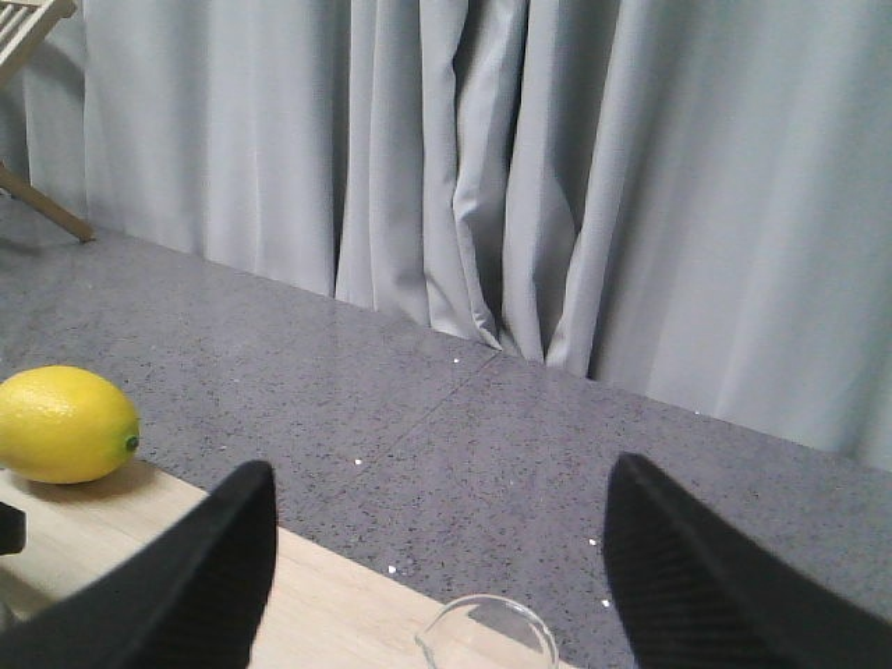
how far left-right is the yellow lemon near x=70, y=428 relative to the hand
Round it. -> 20 cm to the left
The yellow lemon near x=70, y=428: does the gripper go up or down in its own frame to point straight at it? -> down
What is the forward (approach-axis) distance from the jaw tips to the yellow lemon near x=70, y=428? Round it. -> approximately 22 cm
